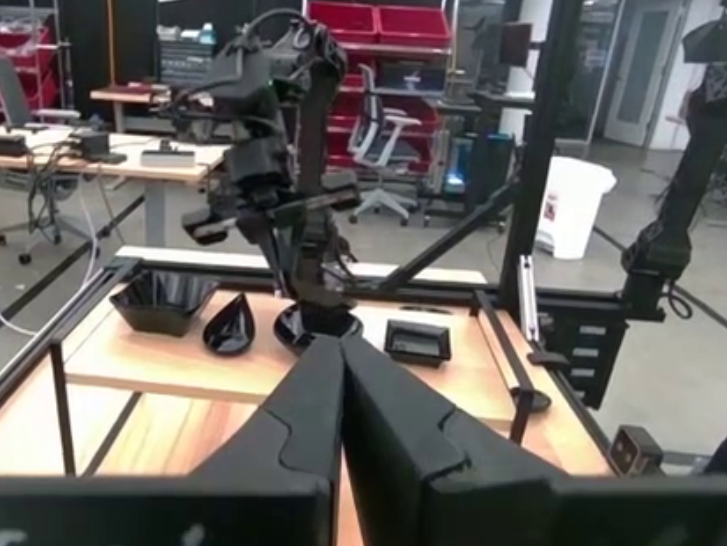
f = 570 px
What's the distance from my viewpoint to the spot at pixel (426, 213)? Around 4129 millimetres
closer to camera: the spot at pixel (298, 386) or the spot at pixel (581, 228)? The spot at pixel (298, 386)
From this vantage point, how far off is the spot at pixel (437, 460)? Around 64 millimetres
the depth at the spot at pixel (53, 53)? Around 3525 millimetres
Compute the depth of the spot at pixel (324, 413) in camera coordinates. Around 74 millimetres
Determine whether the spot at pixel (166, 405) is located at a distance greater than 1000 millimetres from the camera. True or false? False
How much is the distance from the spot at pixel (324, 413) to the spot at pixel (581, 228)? Around 3835 millimetres
